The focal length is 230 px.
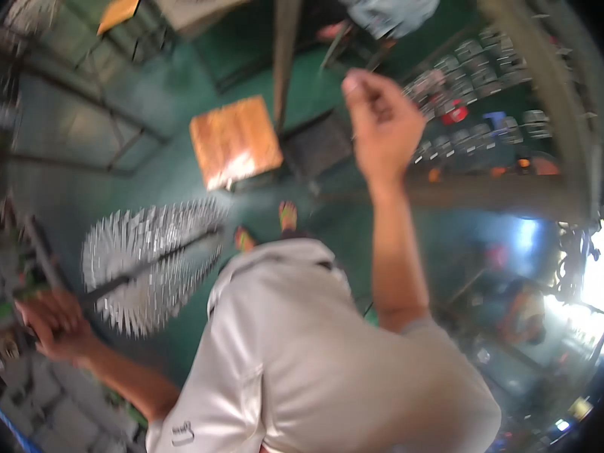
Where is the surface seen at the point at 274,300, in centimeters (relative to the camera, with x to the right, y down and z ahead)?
(-3.4, 9.6, 29.0)

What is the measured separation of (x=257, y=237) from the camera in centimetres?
145.4

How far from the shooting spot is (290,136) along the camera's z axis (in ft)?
3.267

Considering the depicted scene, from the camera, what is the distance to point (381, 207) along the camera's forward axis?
0.284 m

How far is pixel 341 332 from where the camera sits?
209 millimetres

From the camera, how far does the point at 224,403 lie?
0.536 ft

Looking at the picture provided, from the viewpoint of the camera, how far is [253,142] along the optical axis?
0.826 m

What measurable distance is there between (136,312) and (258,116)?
30.53 inches

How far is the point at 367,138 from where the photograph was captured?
223 mm

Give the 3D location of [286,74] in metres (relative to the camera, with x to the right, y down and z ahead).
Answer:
(-0.034, -0.380, 0.493)

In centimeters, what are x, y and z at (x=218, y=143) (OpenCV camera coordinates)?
(-31.7, -31.8, 81.0)

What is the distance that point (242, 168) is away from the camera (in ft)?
2.727

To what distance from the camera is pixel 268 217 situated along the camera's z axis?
1426 mm

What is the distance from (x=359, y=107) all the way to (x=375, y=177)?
3.12 inches

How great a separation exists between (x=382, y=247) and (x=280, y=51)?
424 millimetres
